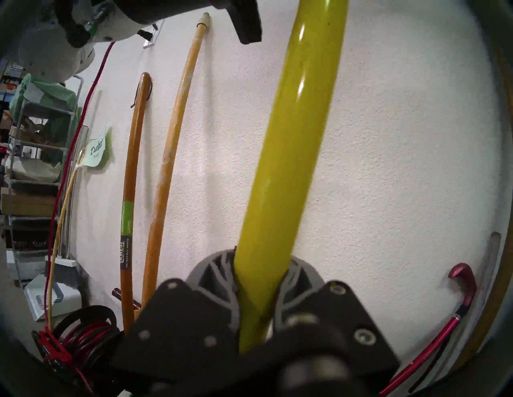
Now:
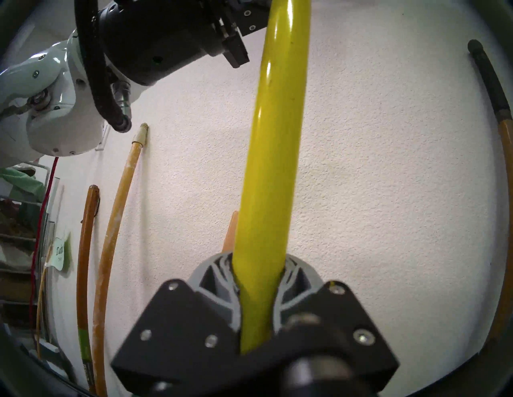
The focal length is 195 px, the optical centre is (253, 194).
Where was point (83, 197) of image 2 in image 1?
[129, 92]
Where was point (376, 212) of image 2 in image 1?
[417, 67]
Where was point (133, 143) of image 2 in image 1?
[198, 25]
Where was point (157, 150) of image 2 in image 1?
[222, 31]
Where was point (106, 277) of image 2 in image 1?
[179, 124]
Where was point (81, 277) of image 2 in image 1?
[133, 153]
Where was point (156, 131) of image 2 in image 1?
[219, 18]
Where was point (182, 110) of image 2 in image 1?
hidden
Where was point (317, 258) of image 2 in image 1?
[378, 94]
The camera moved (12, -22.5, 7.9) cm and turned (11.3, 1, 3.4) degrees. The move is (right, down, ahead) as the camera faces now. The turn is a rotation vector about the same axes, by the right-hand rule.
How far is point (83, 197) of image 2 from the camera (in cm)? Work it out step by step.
In image 1: (129, 92)
Lens distortion: too large to triangulate
Estimated depth ≈ 60.2 cm
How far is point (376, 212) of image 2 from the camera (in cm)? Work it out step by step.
In image 1: (417, 67)
Lens distortion: too large to triangulate
Estimated depth ≈ 26.8 cm
